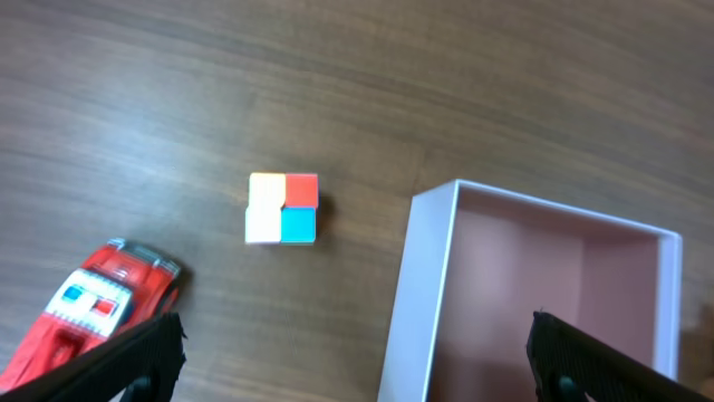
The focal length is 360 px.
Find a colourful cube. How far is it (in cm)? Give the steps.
Location: (283, 193)
Edges: (247, 208), (316, 208)
Size in the image = 316 - 247 = 69 px
True size ≈ 4.9 cm
Depth = focal length · true size / size in the image = 360 · 4.9 / 69 = 25.6 cm
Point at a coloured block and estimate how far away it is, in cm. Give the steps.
Location: (298, 217)
Edges: (281, 225), (315, 225)
Size in the image = 315 - 281 = 34 px
True size ≈ 2.4 cm
Depth = focal length · true size / size in the image = 360 · 2.4 / 34 = 25.4 cm
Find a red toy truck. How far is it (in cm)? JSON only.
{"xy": [119, 290], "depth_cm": 24.0}
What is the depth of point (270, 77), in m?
0.327
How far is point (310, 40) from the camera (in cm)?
33.8
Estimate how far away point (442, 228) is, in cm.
25.4
